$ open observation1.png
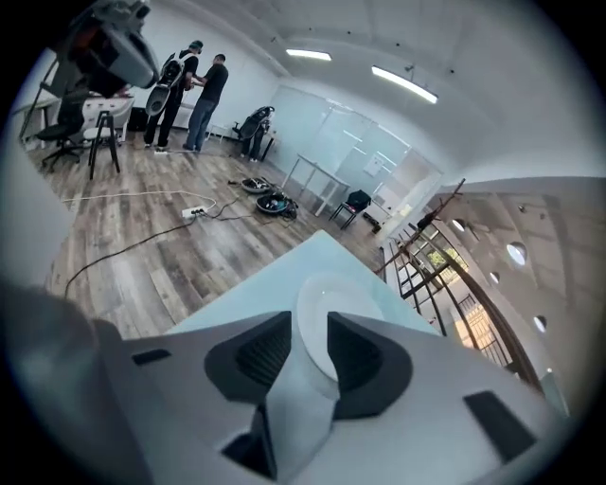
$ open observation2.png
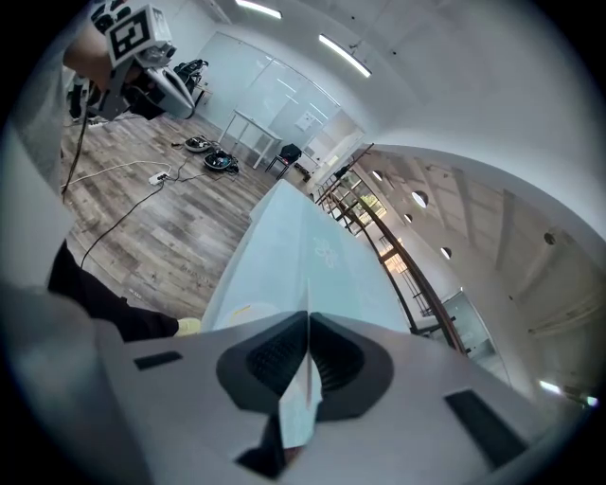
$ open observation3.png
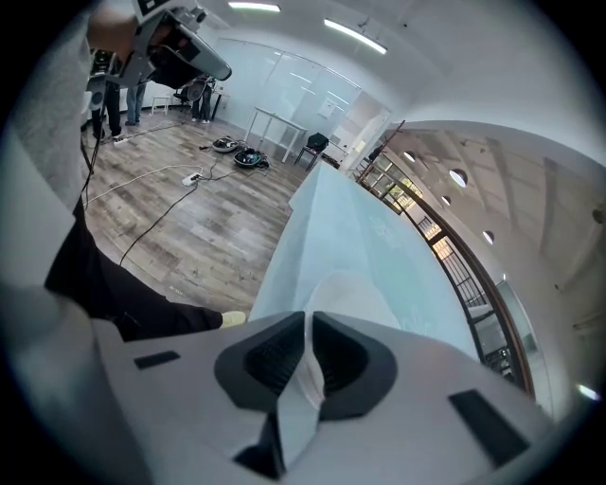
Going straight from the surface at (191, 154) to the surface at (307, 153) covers two hundred eighty-six centimetres.
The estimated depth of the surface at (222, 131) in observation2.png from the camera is two hundred eighty-seven centimetres.
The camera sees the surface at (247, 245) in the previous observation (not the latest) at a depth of thirty-one centimetres.
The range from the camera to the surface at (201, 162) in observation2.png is one hundred fifty-four centimetres.
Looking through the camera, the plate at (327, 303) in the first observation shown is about eighteen centimetres away.
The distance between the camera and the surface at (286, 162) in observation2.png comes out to two hundred eighty-seven centimetres.
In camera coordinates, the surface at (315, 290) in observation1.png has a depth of nineteen centimetres.
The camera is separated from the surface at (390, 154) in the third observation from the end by two hundred sixty-eight centimetres.
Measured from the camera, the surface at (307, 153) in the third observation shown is three hundred forty-nine centimetres away.
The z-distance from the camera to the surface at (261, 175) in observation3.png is one hundred eighty-five centimetres.
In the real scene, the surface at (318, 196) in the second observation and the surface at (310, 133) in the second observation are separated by one hundred seventy-seven centimetres, point to point.
